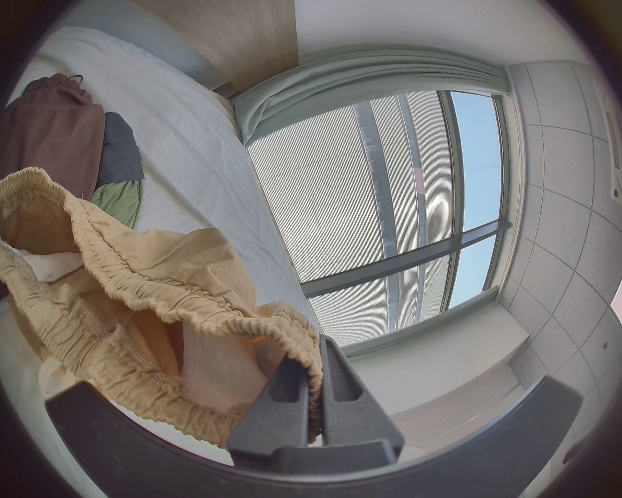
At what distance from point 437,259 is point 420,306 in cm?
62.4

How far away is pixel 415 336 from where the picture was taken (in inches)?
66.92

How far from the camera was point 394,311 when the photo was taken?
1.672 m

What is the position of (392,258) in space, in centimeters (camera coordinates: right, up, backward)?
(76.0, -8.3, -147.4)

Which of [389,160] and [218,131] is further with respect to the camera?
[389,160]

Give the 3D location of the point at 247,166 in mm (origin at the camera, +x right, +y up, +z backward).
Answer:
(-361, 474, -870)

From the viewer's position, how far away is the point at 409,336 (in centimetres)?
168.8

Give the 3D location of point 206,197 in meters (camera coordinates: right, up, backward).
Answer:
(-0.326, 0.161, -0.459)

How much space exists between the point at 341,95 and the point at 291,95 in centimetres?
29.0

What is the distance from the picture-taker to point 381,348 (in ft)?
5.702

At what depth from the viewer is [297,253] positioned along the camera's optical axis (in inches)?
54.77

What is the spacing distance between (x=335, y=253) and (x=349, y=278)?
0.263 m

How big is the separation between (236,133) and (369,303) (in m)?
1.765

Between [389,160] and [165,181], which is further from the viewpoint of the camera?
[389,160]

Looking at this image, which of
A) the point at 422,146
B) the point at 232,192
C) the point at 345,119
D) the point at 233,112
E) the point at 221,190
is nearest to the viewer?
the point at 221,190

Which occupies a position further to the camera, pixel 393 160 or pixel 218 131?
pixel 393 160

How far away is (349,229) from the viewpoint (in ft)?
4.348

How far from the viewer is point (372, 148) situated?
1.024 metres

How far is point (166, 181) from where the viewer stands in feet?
0.983

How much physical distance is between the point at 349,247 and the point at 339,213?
0.321m

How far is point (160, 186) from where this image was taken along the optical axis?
290mm

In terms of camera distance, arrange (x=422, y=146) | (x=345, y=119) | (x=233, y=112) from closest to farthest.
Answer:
(x=233, y=112), (x=345, y=119), (x=422, y=146)

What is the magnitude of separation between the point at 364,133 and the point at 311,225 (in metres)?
0.765
